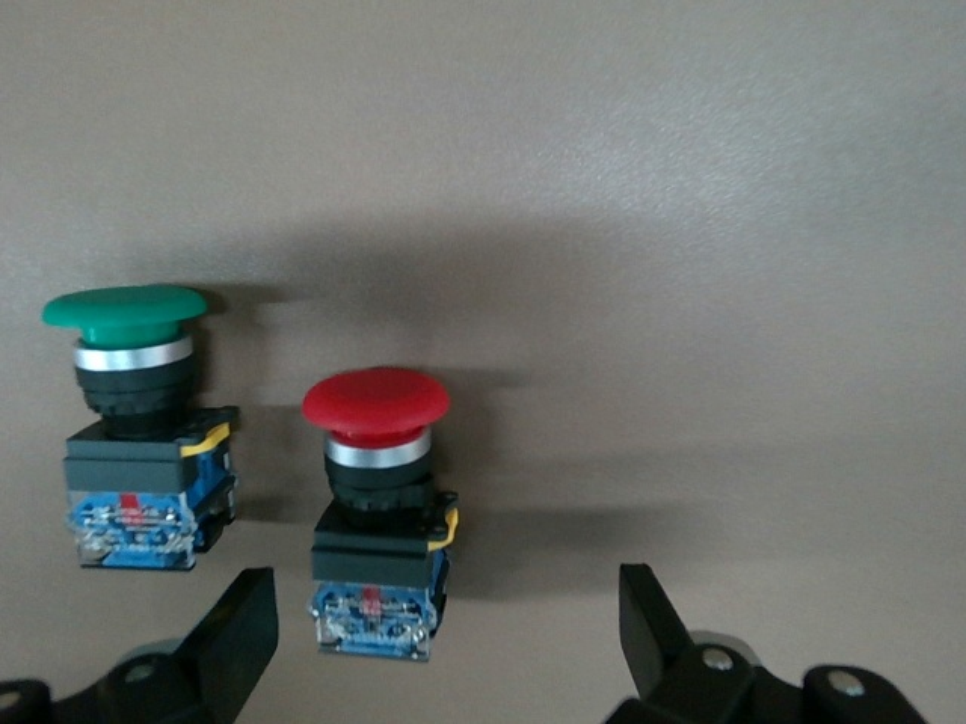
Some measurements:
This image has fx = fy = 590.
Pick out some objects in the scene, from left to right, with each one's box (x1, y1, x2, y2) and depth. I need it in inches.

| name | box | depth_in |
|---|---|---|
| green push button switch | [42, 285, 207, 350] | 5.9 |
| red push button switch | [302, 368, 450, 448] | 6.0 |

